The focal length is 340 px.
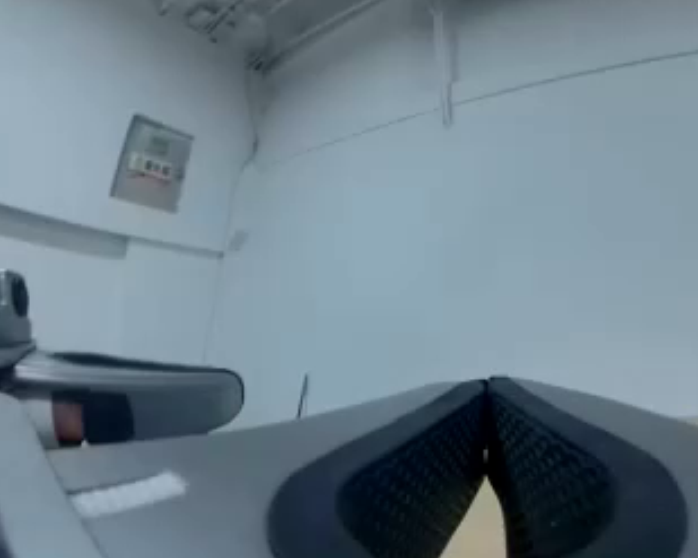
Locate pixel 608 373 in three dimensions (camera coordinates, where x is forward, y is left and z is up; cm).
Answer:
(87.1, -77.8, -34.5)

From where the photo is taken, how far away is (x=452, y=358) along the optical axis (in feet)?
4.15

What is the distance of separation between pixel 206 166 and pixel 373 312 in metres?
1.46

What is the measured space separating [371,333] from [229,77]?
6.254 ft

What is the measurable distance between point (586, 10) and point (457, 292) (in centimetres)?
133.3

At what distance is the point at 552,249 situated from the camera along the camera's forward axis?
1011 mm

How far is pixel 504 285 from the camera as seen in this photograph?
1.13 meters

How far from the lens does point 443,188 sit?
4.354ft

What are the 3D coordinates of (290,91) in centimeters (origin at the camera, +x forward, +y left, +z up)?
(217.0, 45.6, 119.6)

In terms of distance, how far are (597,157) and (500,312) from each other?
66.8 centimetres

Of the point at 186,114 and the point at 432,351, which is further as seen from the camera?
the point at 186,114

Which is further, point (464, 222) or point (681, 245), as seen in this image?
point (464, 222)

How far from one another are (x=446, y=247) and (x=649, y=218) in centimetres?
76.4

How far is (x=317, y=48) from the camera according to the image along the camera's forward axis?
205.0 centimetres

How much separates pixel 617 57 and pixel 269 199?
1987 mm

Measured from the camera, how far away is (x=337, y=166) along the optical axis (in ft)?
5.81

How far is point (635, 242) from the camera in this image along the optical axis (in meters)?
0.81

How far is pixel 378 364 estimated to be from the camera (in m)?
1.51

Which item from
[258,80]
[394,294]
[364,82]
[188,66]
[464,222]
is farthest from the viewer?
[258,80]

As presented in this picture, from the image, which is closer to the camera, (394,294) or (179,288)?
(394,294)

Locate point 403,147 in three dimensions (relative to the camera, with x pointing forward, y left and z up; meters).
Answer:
(1.489, -0.220, 0.591)

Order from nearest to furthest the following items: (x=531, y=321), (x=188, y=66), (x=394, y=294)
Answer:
1. (x=531, y=321)
2. (x=394, y=294)
3. (x=188, y=66)

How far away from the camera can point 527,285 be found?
3.517 feet
